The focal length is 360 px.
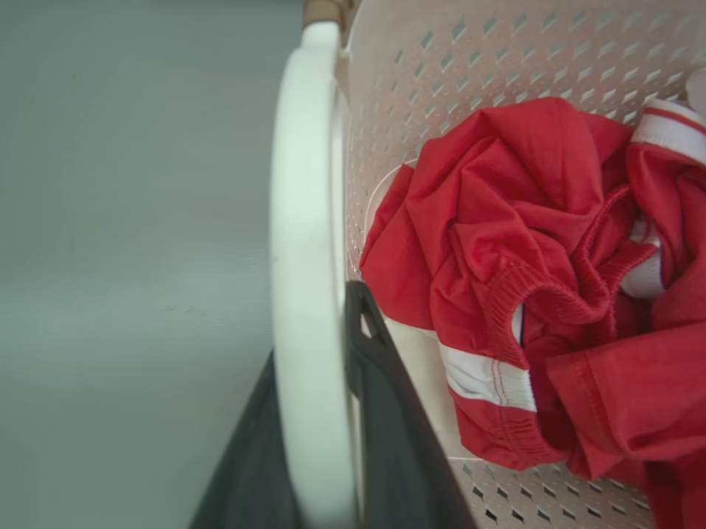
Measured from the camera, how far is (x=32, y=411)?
0.305 m

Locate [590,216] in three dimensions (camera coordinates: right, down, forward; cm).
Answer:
(10.5, -2.1, 16.4)

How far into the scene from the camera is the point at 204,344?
34.2 cm

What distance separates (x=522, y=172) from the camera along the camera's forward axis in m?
0.174

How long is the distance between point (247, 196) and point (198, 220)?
2.16 inches

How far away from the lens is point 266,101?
1.260 feet

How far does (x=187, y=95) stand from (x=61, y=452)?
1.230 ft

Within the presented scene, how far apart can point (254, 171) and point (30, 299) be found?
25.3 cm

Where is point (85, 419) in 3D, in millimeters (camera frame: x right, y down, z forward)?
(-253, 147, 312)

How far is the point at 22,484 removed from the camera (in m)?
0.292

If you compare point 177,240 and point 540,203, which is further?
point 177,240

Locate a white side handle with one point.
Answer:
(304, 183)

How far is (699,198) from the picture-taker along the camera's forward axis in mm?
170

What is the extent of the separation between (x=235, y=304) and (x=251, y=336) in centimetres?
3.5

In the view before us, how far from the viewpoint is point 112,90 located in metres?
0.357

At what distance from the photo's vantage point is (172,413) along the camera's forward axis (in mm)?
327

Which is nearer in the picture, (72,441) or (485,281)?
(485,281)
